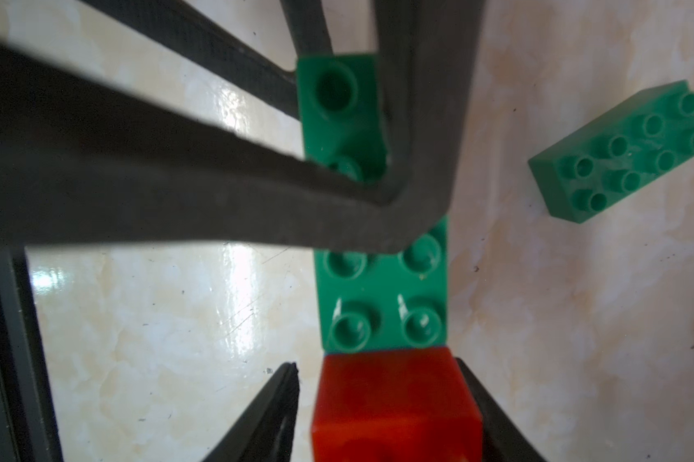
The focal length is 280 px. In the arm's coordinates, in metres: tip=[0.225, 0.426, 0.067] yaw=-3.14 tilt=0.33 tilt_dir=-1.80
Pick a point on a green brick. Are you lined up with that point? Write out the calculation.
Green brick: at (648, 134)
Spot straight below the gripper: (366, 308)
Error right in the image ≈ 0.118 m
Error up in the image ≈ 0.082 m
Image right, in the arm's axes = (cos(yaw), sin(yaw)) = (cos(-3.14), sin(-3.14)) = (-1.000, -0.002)
Image up, in the arm's axes = (-sin(yaw), cos(yaw)) = (0.002, -1.000)
Move = error right × image right + error up × image up = 0.118 × (-1.000, -0.002) + 0.082 × (0.002, -1.000) = (-0.118, -0.082) m
New position = tip + move = (0.225, 0.426) + (-0.118, -0.082) = (0.107, 0.344) m
Distance to move = √((-0.118)² + (-0.082)²) = 0.144 m
Lined up (within 0.02 m)? 0.144 ≥ 0.02, so no
